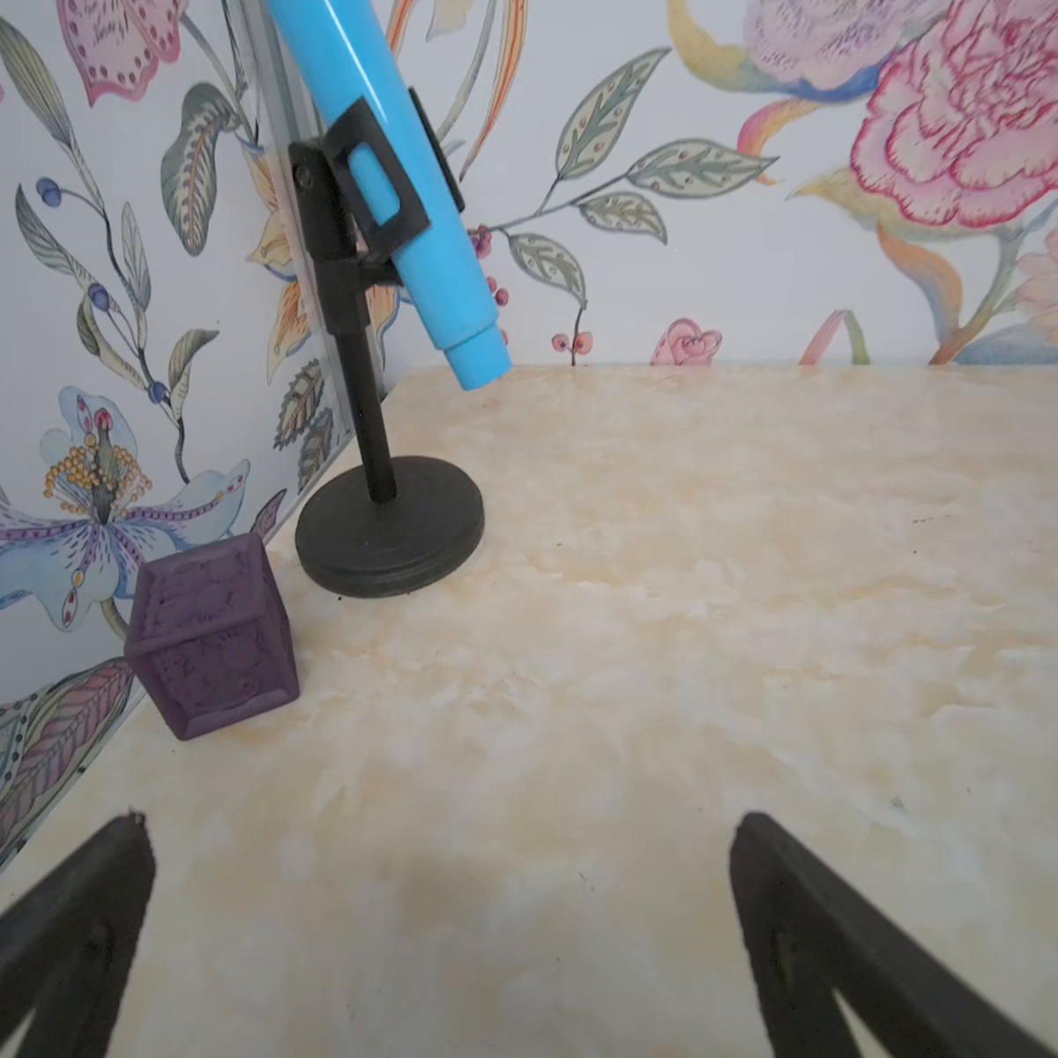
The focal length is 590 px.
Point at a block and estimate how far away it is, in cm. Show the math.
Location: (207, 648)
Edge pixels: (178, 553), (235, 722)
Span in pixels = √((235 − 178)² + (722 − 553)²) = 178 px
Actual span ≈ 7.6 cm
Distance from the camera = focal length × actual span / span in pixels = 590 × 7.6 / 178 = 25.2 cm
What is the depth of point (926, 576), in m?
0.27
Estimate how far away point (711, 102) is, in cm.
37.6
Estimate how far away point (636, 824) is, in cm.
20.5
